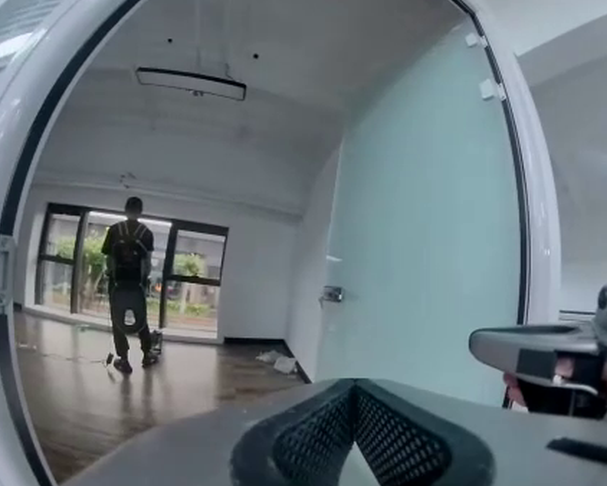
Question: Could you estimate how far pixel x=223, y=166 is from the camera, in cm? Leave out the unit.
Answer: 338.2

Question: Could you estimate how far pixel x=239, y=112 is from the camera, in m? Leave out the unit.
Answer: 3.046

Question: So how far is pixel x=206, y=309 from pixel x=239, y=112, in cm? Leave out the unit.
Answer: 304.5

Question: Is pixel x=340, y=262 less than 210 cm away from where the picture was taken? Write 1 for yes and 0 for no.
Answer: 1

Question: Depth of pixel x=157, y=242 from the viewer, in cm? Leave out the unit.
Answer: 336.2

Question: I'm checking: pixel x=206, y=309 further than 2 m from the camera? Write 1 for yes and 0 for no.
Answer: 1

